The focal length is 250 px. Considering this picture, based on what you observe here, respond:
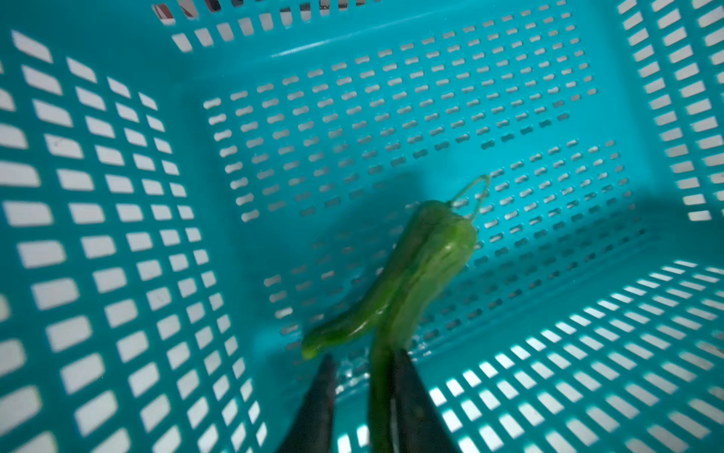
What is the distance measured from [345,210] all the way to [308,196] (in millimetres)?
26

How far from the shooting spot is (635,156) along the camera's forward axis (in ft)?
0.672

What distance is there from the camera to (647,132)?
20.2cm

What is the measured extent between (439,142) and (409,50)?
68mm

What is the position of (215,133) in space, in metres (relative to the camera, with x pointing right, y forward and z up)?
(-0.093, 0.162, 0.053)

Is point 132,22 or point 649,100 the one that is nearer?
point 132,22

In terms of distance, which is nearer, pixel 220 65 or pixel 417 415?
pixel 417 415

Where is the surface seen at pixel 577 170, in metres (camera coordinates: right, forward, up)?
(0.172, 0.201, 0.039)

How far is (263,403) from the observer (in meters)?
0.163

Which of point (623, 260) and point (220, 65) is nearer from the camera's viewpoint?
point (220, 65)

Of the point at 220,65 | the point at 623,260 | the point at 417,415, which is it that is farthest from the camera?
the point at 623,260

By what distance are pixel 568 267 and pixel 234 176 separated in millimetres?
249

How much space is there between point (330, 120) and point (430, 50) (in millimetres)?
92

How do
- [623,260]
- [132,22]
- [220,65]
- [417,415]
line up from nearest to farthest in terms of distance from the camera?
[417,415] < [132,22] < [220,65] < [623,260]

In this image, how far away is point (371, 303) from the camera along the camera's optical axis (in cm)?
14.2

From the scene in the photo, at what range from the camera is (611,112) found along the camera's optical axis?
20.6 centimetres

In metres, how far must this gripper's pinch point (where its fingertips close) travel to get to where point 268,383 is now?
0.106

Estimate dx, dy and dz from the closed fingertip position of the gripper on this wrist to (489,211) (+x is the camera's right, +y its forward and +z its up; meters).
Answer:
(0.094, 0.091, 0.058)

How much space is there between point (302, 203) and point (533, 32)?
0.226 m

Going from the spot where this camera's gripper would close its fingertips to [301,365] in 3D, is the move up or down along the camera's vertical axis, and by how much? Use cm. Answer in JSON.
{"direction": "down", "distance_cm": 3.9}

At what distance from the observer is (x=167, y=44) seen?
0.138m

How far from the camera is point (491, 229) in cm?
18.6

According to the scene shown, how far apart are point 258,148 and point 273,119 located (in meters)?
0.021

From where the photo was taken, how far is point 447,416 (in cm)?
7.8

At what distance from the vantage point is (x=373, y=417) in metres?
0.082

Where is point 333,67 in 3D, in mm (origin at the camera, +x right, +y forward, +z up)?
(-19, 177, 102)

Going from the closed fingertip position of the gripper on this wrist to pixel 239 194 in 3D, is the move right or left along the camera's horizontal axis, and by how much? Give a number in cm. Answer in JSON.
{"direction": "left", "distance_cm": 7.8}
